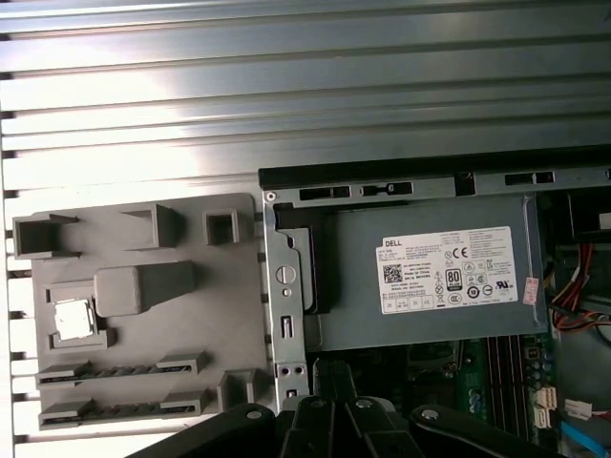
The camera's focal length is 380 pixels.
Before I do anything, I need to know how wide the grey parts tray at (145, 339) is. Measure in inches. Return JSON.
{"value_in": 8.6}
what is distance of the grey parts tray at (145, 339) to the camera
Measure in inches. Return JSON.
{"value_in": 14.1}
